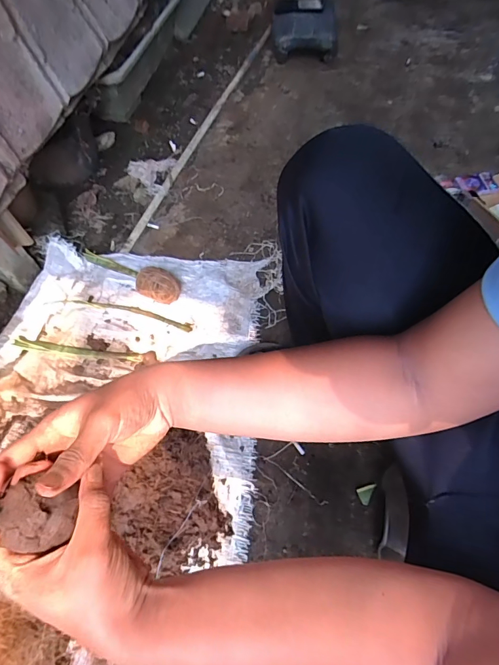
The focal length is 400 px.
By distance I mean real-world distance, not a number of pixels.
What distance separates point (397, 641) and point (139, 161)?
111.5 centimetres

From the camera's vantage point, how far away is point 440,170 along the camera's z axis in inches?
39.53

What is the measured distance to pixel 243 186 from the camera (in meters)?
1.057

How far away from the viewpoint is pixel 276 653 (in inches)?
11.15

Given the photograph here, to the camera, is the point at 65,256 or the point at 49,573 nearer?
the point at 49,573

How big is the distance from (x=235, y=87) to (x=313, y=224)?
1092 millimetres

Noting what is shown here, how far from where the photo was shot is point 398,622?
0.286m

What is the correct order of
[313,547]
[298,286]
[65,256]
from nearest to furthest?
1. [298,286]
2. [313,547]
3. [65,256]

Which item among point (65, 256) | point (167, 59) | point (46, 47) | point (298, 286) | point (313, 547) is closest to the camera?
point (298, 286)

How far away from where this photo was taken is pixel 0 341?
0.835 metres

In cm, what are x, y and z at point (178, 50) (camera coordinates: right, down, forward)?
(-23.2, -92.1, 129.7)

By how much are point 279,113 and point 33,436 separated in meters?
1.170

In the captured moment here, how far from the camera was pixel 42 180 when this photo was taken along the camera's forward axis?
1.055 m

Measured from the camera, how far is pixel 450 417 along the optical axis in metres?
0.357

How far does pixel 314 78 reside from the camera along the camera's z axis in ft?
4.040

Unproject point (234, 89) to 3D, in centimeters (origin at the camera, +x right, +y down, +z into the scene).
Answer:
(-4.8, -75.8, 124.0)

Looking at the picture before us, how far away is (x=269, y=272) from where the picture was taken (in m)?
0.902

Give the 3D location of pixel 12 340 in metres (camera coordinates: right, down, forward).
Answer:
(-0.496, 0.016, 0.829)

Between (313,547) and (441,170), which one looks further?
(441,170)

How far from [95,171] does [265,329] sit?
66.5cm

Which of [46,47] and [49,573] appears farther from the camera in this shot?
[46,47]

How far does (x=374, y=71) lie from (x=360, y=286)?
3.823 ft

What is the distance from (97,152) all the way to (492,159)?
41.52 inches
